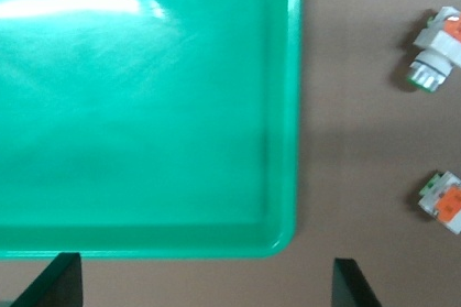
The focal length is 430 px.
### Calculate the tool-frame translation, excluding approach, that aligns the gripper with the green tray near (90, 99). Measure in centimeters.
You'd move 10.8 cm left and 6.4 cm up.

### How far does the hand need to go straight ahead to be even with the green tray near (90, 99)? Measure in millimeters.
Roughly 192 mm ahead of the tips.

